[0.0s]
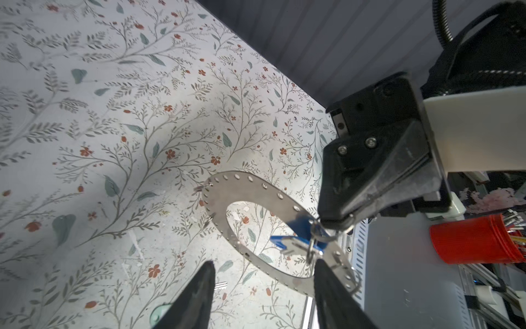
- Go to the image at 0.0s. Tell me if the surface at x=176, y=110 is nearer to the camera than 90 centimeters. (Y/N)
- Y.
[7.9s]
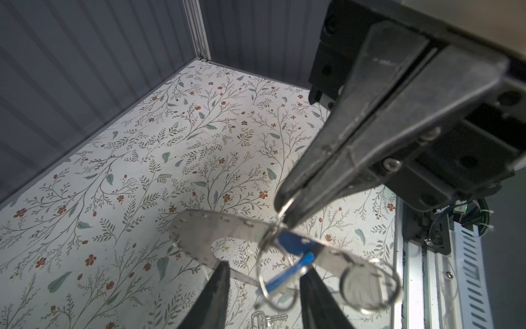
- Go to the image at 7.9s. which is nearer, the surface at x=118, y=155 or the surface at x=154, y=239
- The surface at x=154, y=239, it seems.
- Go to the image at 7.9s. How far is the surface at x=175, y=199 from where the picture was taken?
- It's 37.5 centimeters away.
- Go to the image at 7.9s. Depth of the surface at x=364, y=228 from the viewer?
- It's roughly 34.2 centimeters from the lens.
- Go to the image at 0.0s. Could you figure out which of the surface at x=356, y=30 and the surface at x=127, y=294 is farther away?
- the surface at x=356, y=30
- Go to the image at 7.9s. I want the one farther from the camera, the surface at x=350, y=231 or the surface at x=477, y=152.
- The surface at x=350, y=231 lies farther out.
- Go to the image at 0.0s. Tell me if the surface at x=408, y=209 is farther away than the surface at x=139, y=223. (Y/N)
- N.
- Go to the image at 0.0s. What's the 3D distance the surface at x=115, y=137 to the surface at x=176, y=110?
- It comes to 10.9 centimeters.
